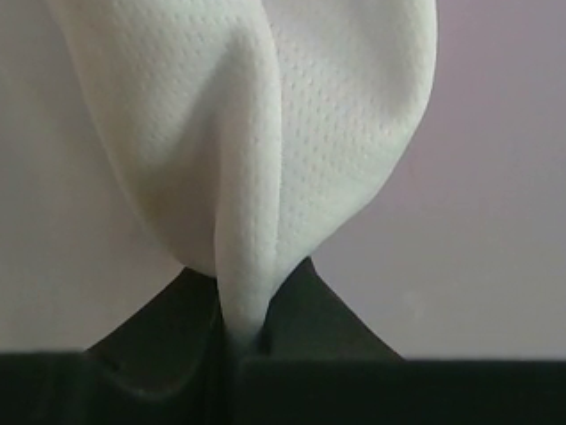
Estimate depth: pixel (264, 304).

approx. 9.6 cm

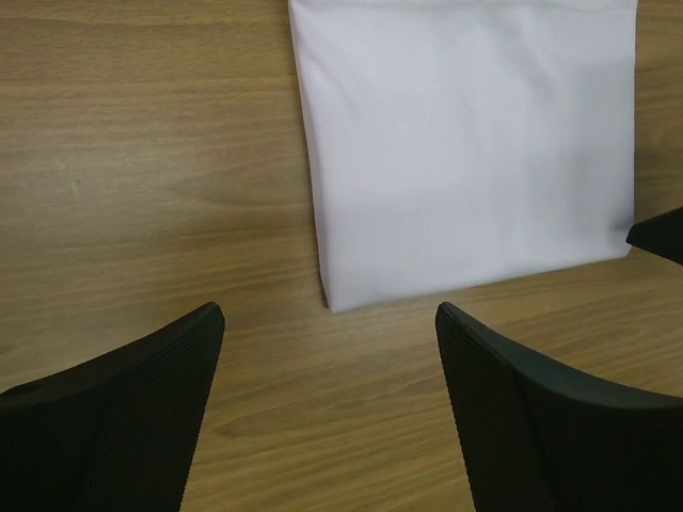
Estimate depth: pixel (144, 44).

approx. 20.1 cm

